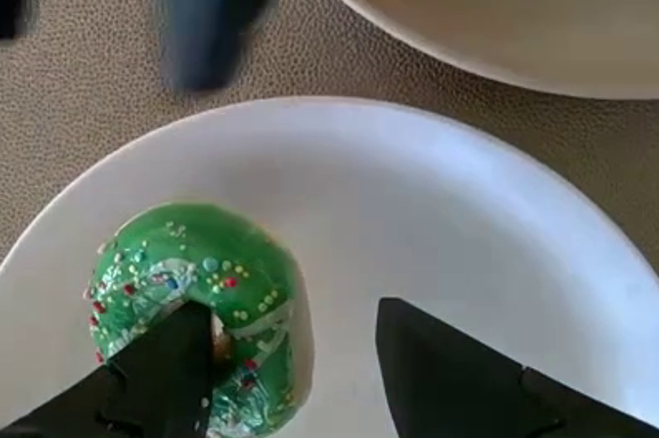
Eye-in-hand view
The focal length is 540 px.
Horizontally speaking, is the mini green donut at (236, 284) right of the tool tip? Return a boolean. False
